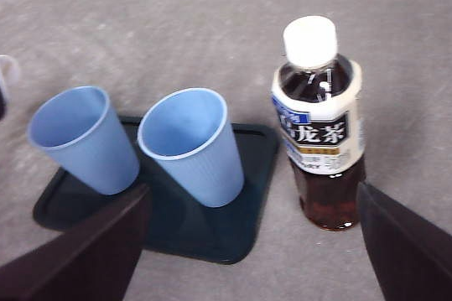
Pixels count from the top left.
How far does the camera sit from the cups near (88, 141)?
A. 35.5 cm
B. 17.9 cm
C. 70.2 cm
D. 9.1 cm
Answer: A
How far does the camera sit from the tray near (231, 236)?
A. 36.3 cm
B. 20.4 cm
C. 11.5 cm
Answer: A
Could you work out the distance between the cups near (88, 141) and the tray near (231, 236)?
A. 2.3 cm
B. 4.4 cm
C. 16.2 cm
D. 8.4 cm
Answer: C
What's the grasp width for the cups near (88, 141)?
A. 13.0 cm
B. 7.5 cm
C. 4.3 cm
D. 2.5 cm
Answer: B
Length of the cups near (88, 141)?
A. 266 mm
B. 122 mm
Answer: B
